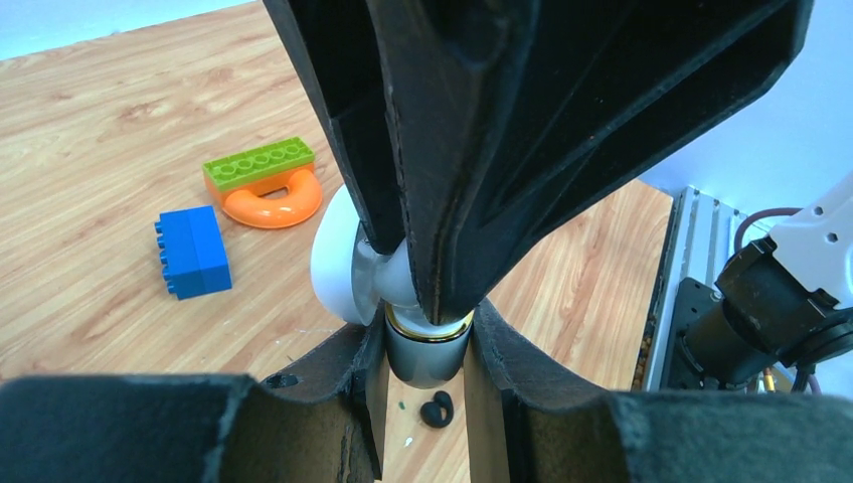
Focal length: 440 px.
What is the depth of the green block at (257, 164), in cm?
41.0
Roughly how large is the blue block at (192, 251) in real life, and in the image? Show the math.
Actual span ≈ 6.9 cm
Edge pixels: (185, 210), (200, 294)
Apparent span = √((200 - 185)² + (294 - 210)²) = 85 px
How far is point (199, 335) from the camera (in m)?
0.31
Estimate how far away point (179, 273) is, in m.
0.31
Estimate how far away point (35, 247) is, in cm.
32.6
